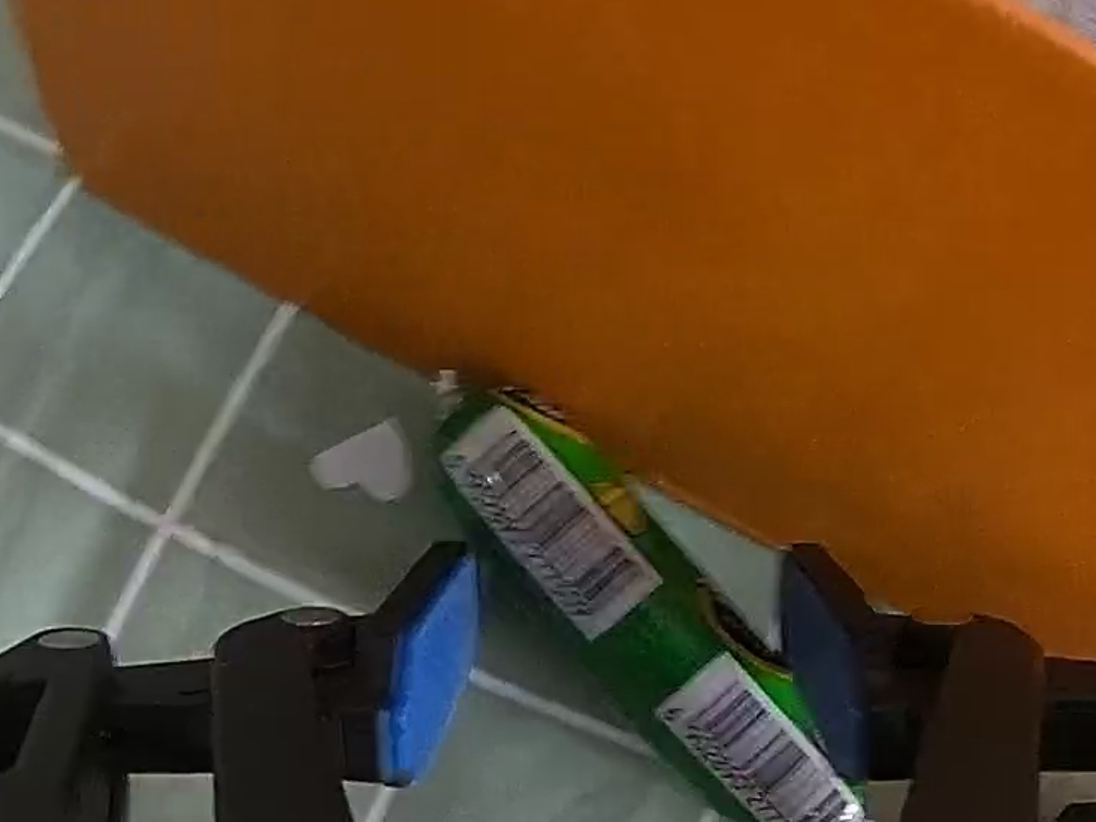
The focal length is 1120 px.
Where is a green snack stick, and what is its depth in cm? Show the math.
Pixel: (553, 513)
Edges: (595, 673), (706, 578)
Size in pixels = √((706 - 595)² + (673 - 578)²) = 146 px
Physical size ≈ 2.1 cm
Depth = focal length × physical size / size in pixels = 1120 × 2.1 / 146 = 16.1 cm
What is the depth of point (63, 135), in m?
0.167
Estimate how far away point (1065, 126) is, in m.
0.086
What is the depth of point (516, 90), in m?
0.110
